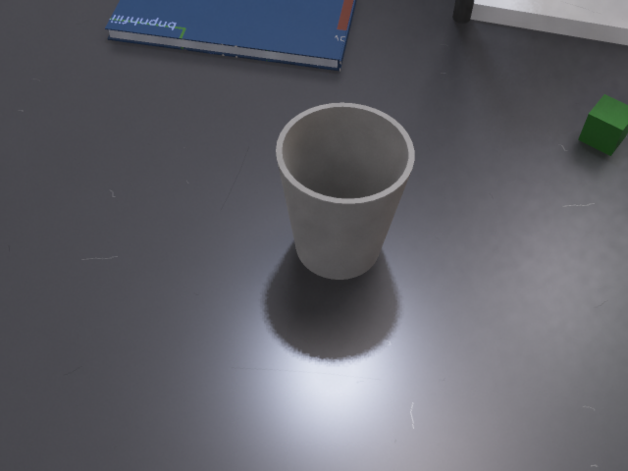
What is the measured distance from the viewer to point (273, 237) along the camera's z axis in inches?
17.94

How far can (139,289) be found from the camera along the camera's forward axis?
1.417 ft

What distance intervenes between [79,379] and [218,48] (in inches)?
10.11

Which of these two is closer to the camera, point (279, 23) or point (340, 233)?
point (340, 233)

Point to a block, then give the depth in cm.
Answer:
[605, 125], 48.9 cm

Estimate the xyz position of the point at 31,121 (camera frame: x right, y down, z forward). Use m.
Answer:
(-0.180, -0.073, 0.508)

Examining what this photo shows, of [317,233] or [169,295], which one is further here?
[169,295]

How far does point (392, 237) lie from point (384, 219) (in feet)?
0.20

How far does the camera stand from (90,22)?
1.872ft

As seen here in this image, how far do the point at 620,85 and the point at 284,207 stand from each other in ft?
0.83

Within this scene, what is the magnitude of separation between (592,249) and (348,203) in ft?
0.55

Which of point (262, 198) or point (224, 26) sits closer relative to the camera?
point (262, 198)

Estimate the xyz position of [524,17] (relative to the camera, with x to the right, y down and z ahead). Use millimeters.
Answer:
(151, -156, 571)

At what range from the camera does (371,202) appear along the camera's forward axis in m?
0.38

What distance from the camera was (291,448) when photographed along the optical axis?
0.38 m

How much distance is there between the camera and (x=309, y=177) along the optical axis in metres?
0.44

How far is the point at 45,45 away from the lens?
55.4 cm

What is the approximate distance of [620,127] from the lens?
0.48 meters
